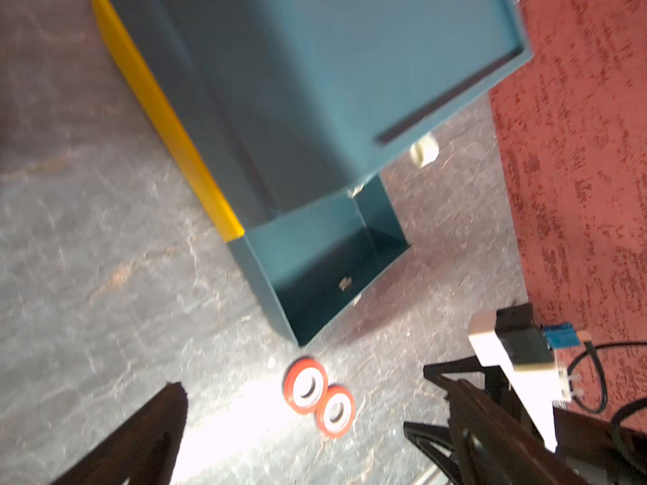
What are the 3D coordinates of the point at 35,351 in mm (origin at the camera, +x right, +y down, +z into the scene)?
(-223, 79, 205)

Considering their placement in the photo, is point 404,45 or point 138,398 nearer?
point 404,45

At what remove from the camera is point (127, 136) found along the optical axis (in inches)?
9.81

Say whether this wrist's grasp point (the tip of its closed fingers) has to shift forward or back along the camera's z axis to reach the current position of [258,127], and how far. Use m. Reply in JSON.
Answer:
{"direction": "forward", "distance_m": 0.028}

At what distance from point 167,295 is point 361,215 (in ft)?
0.833

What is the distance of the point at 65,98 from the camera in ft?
0.747

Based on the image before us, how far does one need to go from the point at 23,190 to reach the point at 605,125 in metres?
0.843

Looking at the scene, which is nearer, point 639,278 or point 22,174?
point 22,174

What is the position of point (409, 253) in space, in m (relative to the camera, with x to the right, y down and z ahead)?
(0.135, 0.016, 0.436)

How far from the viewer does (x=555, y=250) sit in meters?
0.624

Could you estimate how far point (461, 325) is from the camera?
489 millimetres

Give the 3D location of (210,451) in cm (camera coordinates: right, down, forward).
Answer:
(-11.0, 19.0, 26.3)

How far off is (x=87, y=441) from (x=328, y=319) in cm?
22.2

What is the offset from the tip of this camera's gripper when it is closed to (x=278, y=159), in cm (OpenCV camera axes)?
(-1.9, -8.6, 3.0)

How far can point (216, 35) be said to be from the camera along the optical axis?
0.111 meters

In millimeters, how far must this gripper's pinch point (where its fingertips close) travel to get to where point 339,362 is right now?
271

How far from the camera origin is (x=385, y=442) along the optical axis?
1.234ft

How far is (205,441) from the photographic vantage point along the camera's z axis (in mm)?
261

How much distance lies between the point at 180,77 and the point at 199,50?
37 millimetres

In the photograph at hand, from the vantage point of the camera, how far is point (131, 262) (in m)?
0.243

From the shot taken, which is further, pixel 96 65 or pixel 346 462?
pixel 346 462

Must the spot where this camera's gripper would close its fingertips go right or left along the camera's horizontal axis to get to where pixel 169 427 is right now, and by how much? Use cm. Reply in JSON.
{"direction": "left", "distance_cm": 4.6}

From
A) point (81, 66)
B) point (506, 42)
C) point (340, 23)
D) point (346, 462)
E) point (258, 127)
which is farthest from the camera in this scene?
point (346, 462)

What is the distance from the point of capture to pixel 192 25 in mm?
119

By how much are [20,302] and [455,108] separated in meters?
0.322

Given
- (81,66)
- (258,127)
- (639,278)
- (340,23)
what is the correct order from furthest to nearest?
(639,278) > (81,66) > (258,127) > (340,23)

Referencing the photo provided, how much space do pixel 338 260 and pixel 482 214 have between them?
0.366 metres
